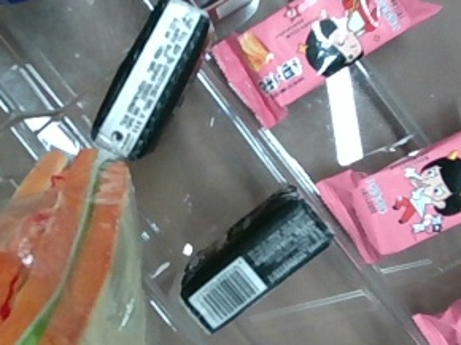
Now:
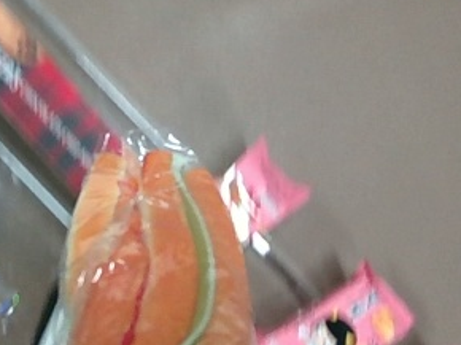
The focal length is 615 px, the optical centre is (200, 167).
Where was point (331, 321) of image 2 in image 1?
[448, 162]
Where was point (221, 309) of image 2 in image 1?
moved
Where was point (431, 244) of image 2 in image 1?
out of view
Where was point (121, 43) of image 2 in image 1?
out of view
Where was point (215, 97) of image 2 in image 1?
out of view
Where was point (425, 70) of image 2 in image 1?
out of view
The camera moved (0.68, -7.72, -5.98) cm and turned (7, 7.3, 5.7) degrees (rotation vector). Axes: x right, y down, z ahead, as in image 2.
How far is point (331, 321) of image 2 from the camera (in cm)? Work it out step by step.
In image 1: (448, 162)
Lens distortion: small
Corrected for the turn = (448, 162) rotated by (-7, -7.3, -5.7) degrees = (364, 216)
Shift in y = 216 − 321 = -105 px
Pixels from centre = 216 − 167 = 49 px
Depth = (focal length × move down − pixels from centre × move ahead) / shift = (615 × (-7.72) − 49 × (-5.98)) / (-105) = (-4747.8 − (-293.02)) / (-105) = -4454.78 / (-105) = 42.4 cm
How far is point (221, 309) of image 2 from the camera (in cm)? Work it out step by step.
In image 1: it moved, so can't triangulate
Estimated depth ≈ 13.5 cm
